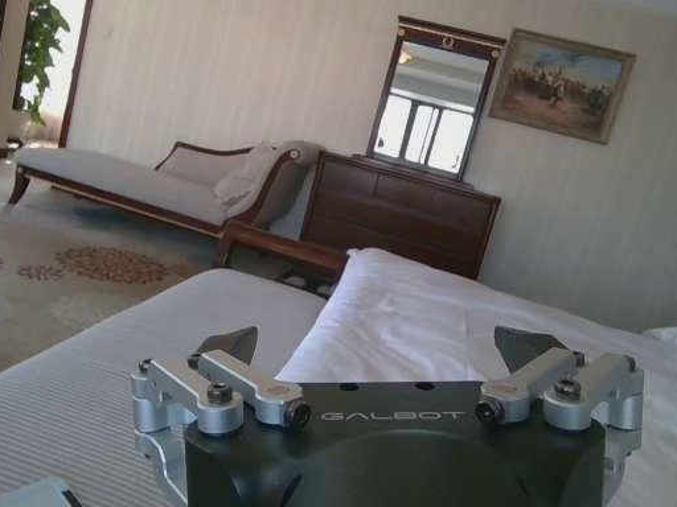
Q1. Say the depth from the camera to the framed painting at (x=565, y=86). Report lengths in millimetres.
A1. The camera is 3487 millimetres from the framed painting at (x=565, y=86).

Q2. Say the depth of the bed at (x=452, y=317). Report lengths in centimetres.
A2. That's 126.0 centimetres.

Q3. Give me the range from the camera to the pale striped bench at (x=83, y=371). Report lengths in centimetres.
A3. 96.3 centimetres, roughly.

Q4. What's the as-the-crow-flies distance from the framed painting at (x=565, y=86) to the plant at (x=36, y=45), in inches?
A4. 178.0 inches

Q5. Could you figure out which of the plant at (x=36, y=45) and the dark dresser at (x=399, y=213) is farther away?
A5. The plant is further away.

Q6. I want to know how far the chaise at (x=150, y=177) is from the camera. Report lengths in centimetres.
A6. 351.4 centimetres or so.

